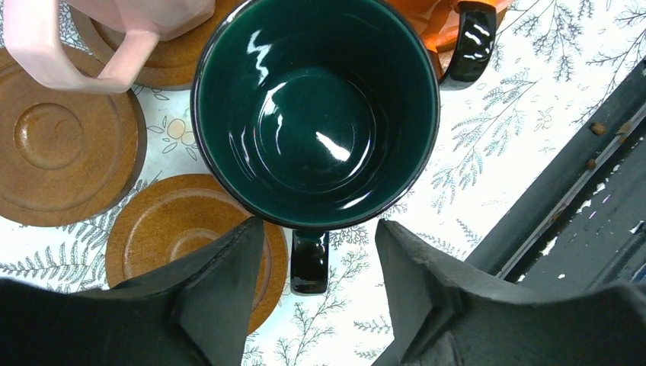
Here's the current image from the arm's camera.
### Tell me the x, y and z of the dark green cup as seen from the camera, in inches, with x right, y down, z forward.
[-0.2, -1.6, 5.6]

